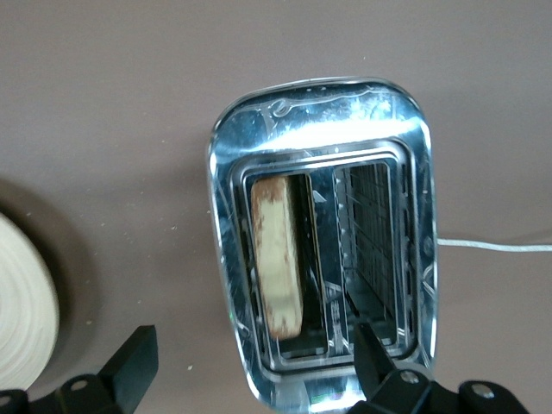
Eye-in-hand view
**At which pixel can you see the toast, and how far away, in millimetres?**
column 278, row 255, 231mm

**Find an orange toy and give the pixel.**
This photo doesn't show any orange toy.

